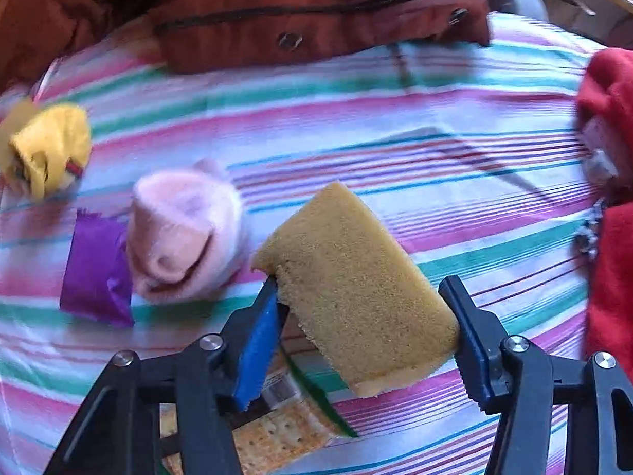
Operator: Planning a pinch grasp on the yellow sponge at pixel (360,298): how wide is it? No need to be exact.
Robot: Around 4 centimeters across.
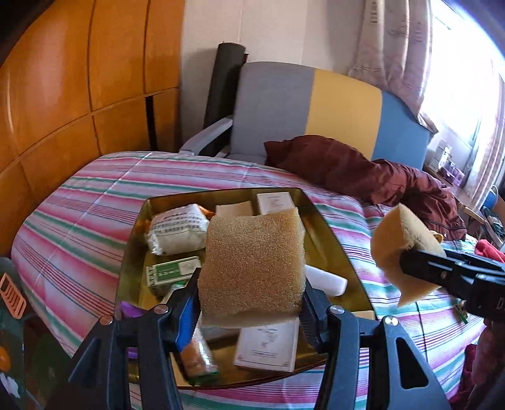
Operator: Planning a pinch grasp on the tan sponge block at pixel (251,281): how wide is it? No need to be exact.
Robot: Around 5 centimeters across.
